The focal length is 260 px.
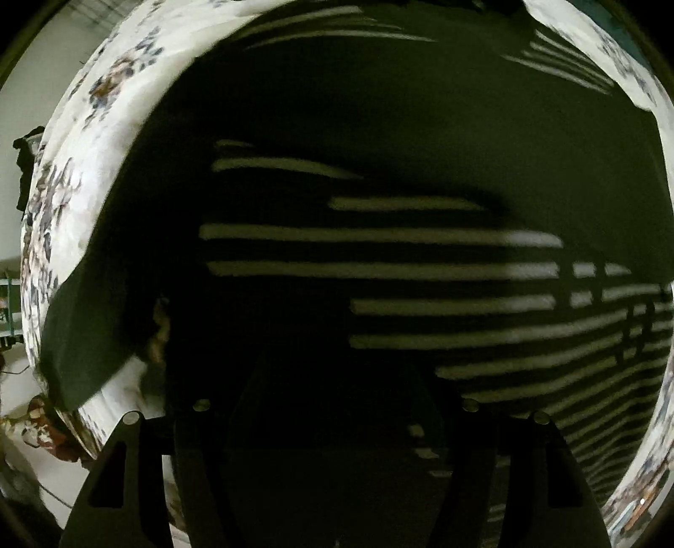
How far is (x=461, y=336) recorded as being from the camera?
0.366ft

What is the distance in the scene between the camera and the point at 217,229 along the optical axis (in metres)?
0.12

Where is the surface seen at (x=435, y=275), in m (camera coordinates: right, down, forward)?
(0.047, -0.006, 0.113)

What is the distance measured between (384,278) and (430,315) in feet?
0.09

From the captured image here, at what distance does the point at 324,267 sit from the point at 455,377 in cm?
8.1

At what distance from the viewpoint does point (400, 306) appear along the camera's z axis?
113mm

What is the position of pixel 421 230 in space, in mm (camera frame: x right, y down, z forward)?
(41, -27, 114)

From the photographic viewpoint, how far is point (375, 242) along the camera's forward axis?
4.57 inches

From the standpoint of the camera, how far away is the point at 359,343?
0.373 ft

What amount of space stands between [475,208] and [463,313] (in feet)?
0.17

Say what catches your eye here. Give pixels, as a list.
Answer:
- dark green garment [421,126]
- floral bedspread [84,139]

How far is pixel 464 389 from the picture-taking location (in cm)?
11.0

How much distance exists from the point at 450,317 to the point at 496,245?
4.4cm

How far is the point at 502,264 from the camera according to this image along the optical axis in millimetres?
109

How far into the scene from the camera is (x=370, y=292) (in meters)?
0.12
